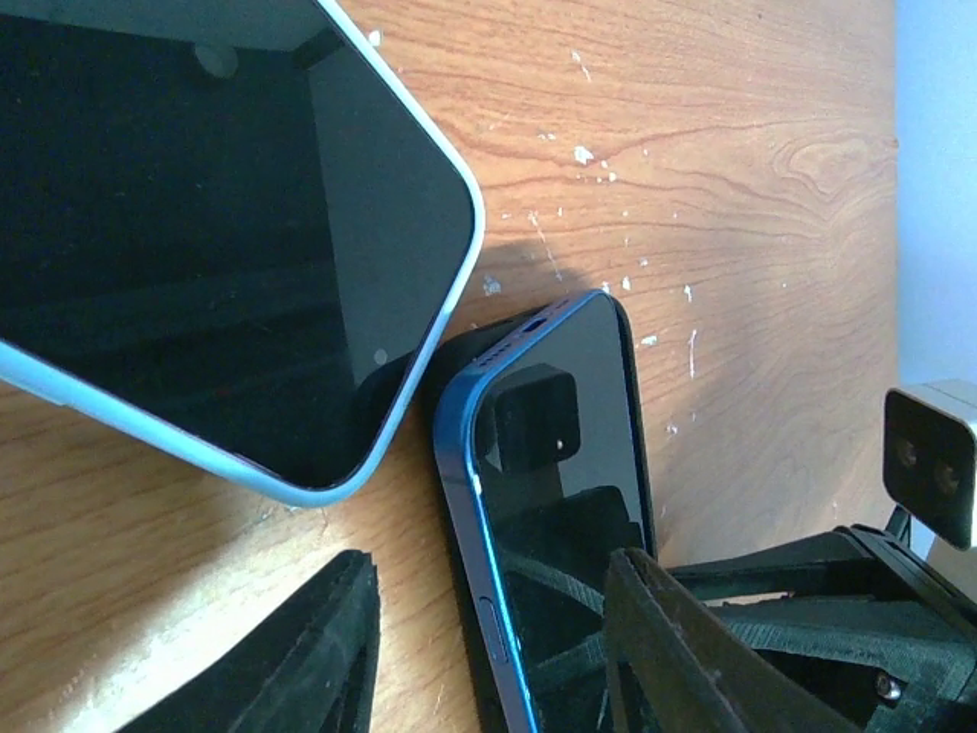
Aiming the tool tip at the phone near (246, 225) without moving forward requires 4 centimeters left and 5 centimeters up.
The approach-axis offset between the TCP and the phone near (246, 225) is 2 centimeters.
